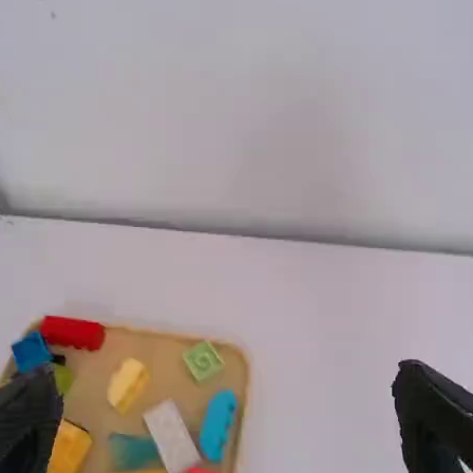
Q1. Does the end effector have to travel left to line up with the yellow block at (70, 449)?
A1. yep

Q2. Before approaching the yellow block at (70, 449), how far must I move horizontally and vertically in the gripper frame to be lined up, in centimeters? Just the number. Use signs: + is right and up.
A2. [-14.5, -27.4]

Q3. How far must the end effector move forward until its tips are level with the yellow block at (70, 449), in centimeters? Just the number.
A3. 18.4

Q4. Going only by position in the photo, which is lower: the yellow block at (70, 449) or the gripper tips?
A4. the yellow block at (70, 449)

